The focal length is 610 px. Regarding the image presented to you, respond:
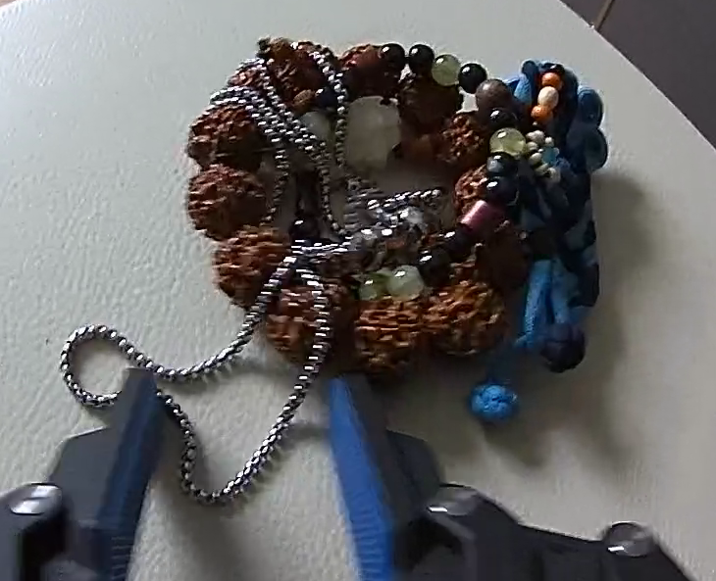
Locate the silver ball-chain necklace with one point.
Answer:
[235, 390]

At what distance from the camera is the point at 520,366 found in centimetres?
14.1

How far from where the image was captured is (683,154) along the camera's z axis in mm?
182

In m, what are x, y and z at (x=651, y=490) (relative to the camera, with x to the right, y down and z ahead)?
(0.074, 0.050, 0.132)

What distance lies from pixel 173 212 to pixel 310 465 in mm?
70

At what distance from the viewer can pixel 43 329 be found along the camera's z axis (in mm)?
124

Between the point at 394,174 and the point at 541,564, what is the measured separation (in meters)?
0.102

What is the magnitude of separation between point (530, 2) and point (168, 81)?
139 mm

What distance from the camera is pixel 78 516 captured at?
0.069 metres

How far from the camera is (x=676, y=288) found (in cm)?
15.8

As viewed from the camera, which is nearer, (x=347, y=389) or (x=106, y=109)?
(x=347, y=389)

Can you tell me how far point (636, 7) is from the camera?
509 millimetres

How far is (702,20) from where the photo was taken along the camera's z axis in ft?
1.494

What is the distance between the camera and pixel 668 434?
0.456ft

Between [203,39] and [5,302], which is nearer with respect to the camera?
[5,302]

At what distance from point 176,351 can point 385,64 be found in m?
0.086

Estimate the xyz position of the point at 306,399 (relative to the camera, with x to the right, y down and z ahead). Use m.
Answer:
(-0.011, 0.024, 0.130)

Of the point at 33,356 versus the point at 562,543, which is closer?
the point at 562,543
